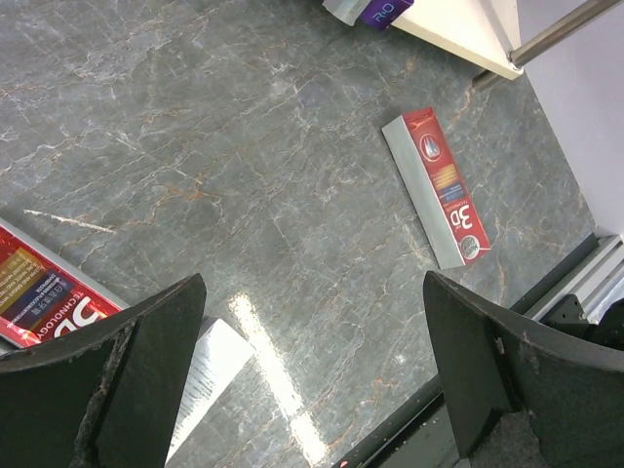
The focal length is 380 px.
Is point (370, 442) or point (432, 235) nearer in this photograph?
point (370, 442)

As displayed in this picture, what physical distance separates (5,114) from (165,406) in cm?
32.5

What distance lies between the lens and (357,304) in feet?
1.38

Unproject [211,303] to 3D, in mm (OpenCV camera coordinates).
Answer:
(-98, 63, 352)

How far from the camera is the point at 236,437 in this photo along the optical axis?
0.34 meters

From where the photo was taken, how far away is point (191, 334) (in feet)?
0.44

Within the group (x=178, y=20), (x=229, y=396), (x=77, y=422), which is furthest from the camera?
(x=178, y=20)

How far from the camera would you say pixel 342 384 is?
39.4cm

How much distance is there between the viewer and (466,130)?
0.56 metres

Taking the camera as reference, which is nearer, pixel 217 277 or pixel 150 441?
pixel 150 441

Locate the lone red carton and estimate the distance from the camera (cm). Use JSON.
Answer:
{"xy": [444, 190], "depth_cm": 46.3}

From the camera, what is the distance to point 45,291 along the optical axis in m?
0.27

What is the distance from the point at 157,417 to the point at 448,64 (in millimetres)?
613

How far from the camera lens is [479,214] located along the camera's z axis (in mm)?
539

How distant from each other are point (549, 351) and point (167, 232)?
0.33 metres

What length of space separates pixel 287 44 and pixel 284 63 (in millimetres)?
28

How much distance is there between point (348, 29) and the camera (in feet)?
1.63

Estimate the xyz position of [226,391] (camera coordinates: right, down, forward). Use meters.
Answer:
(-0.082, 0.141, 0.343)
